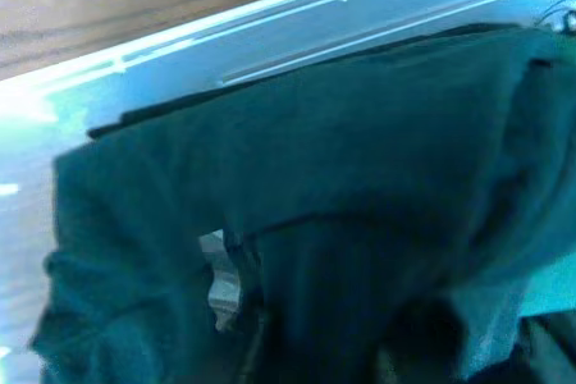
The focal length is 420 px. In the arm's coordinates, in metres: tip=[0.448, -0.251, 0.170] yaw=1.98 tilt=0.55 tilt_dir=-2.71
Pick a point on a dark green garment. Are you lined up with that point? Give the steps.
Dark green garment: at (405, 172)
Spot straight below the gripper: (309, 232)
Error right in the picture: about 0.033 m
Error up in the picture: about 0.033 m
Picture right, in the arm's axes = (cos(yaw), sin(yaw)) = (cos(1.98), sin(1.98)) = (-0.398, 0.917)
Picture up, in the arm's axes = (-sin(yaw), cos(yaw)) = (-0.917, -0.398)
Move = error right * picture right + error up * picture up = 0.033 * (-0.398, 0.917) + 0.033 * (-0.917, -0.398) = (-0.043, 0.017) m
New position = tip + move = (0.448, -0.251) + (-0.043, 0.017) = (0.405, -0.234) m
Distance to move = sqrt((-0.043)^2 + 0.017^2) = 0.046 m
Lined up (within 0.02 m)? 0.046 >= 0.02, so no
